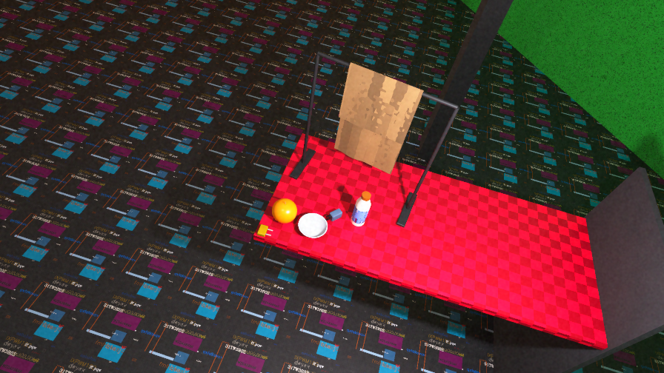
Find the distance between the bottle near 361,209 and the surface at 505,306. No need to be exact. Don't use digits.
fifty-four centimetres
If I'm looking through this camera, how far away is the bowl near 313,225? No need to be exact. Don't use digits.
one hundred thirty-seven centimetres
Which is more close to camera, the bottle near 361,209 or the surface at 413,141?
the bottle near 361,209
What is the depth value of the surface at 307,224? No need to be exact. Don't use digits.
one hundred thirty-seven centimetres
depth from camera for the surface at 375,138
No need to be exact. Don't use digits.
one hundred thirty-one centimetres
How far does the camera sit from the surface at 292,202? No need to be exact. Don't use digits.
one hundred thirty-three centimetres
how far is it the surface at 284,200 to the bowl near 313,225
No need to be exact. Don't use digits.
thirteen centimetres
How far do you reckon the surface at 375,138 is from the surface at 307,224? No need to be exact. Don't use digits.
thirty-six centimetres
